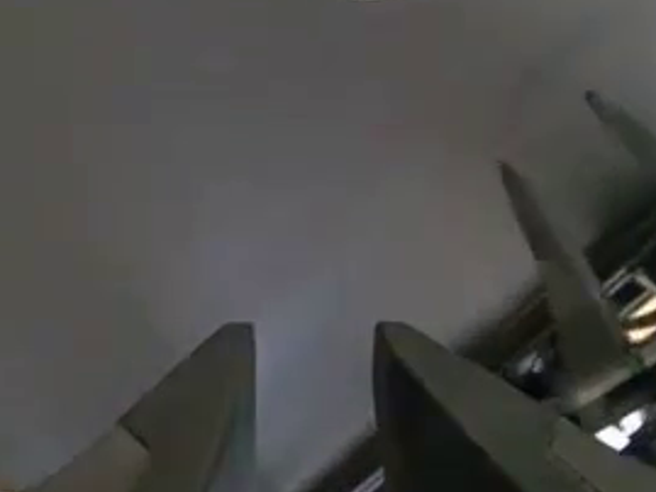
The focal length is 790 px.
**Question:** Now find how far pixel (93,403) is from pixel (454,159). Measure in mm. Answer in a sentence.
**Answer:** The real-world distance between pixel (454,159) and pixel (93,403) is approximately 220 mm.

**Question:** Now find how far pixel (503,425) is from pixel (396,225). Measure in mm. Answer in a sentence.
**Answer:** The real-world distance between pixel (396,225) and pixel (503,425) is approximately 335 mm.

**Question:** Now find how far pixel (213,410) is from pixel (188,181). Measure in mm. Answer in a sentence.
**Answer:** The real-world distance between pixel (188,181) and pixel (213,410) is approximately 256 mm.

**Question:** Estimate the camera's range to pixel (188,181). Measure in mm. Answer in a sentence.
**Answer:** The distance from the camera to pixel (188,181) is 322 mm.

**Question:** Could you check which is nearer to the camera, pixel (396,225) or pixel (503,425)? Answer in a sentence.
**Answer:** Between pixel (396,225) and pixel (503,425), the one that comes first in depth is pixel (503,425).

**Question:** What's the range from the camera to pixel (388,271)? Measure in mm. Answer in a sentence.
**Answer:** The depth at pixel (388,271) is 435 mm.

